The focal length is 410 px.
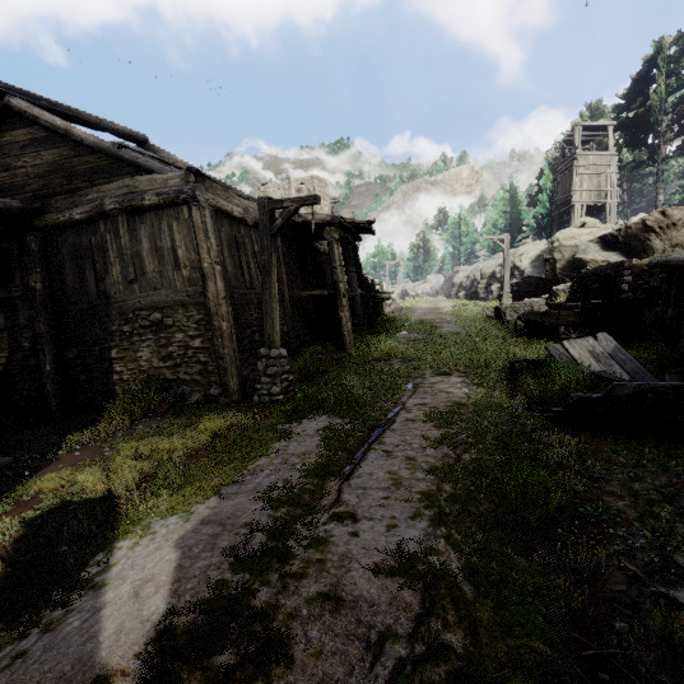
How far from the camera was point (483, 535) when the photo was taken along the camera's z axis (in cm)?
418

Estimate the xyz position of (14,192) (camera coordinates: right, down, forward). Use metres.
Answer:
(-8.76, -3.96, 11.56)

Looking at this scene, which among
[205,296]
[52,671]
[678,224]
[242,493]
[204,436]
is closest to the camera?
[52,671]

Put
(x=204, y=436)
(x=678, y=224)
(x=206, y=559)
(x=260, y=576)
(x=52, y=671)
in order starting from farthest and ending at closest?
(x=678, y=224) > (x=204, y=436) > (x=206, y=559) > (x=260, y=576) > (x=52, y=671)

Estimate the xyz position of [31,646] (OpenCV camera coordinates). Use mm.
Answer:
(-2482, 2444, 3291)

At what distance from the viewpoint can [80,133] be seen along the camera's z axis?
10.7 m

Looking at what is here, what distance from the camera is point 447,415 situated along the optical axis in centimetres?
757

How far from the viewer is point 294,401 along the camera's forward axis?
9.66 meters

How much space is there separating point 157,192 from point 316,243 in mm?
10736

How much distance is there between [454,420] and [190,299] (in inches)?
277

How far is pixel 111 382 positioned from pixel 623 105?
145ft

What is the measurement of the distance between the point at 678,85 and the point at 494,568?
4426cm

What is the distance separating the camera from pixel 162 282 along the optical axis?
10.6 metres

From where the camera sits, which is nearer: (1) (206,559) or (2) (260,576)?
(2) (260,576)

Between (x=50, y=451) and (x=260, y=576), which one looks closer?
(x=260, y=576)

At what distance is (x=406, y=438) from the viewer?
22.4 ft

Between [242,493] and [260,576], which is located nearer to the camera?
[260,576]

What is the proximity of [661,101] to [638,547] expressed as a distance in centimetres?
4209

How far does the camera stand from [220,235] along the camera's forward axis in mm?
11270

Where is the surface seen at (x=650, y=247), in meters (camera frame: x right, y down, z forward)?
(17.26, -5.24, 22.22)

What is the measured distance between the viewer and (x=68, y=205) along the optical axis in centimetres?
1115

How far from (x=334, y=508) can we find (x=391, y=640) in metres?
2.01

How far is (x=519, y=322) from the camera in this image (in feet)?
60.7
